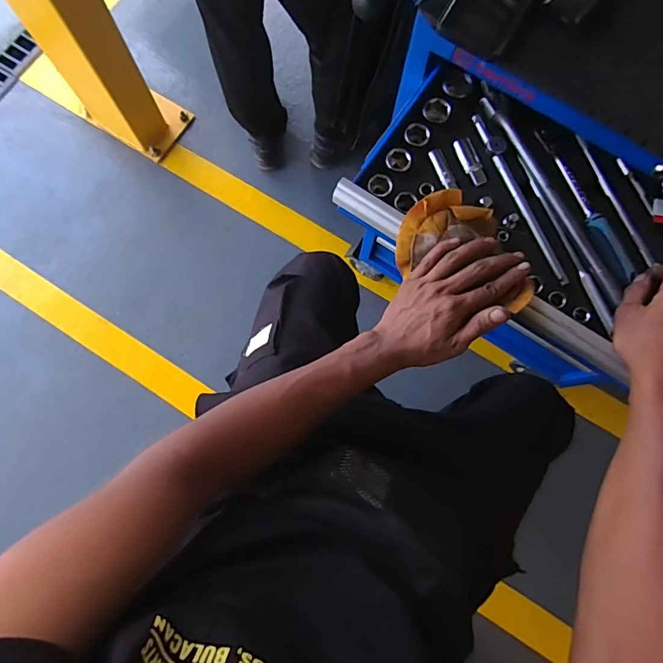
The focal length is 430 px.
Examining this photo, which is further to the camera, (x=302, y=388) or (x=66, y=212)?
(x=66, y=212)

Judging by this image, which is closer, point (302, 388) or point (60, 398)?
point (302, 388)

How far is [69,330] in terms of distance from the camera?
56.42 inches

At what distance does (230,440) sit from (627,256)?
504mm

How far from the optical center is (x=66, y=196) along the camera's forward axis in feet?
5.108

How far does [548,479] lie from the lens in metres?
1.111

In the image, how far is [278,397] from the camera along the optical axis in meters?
0.431

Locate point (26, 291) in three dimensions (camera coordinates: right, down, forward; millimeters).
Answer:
(-1021, -135, 1447)

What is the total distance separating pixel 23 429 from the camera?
1359mm

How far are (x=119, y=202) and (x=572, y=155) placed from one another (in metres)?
1.464

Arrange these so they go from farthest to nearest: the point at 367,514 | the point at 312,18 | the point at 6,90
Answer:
the point at 6,90 > the point at 312,18 > the point at 367,514

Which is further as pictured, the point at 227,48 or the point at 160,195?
the point at 160,195

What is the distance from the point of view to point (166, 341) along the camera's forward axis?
56.76 inches

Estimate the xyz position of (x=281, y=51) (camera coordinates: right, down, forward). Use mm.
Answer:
(-200, -1114, 1706)

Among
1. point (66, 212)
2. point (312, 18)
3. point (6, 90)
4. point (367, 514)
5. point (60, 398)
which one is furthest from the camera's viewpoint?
point (6, 90)

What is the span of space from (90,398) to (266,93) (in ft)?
3.641

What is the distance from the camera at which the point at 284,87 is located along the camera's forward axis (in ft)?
5.554

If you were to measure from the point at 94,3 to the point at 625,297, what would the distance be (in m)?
1.464

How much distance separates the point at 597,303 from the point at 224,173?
53.36 inches

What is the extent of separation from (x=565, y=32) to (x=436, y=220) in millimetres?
271

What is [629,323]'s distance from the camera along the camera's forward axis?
46.6cm

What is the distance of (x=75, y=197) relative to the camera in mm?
1553

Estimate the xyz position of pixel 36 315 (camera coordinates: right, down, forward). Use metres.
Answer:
(-0.978, -0.054, 1.438)
